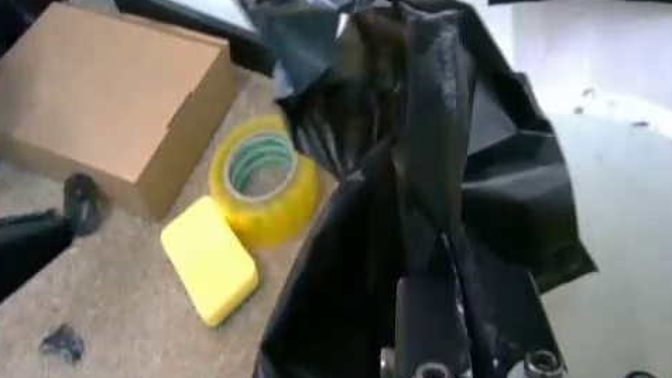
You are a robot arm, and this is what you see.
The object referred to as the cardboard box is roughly 29.7 centimeters long.
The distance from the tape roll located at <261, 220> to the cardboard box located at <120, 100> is 23.1 centimeters.
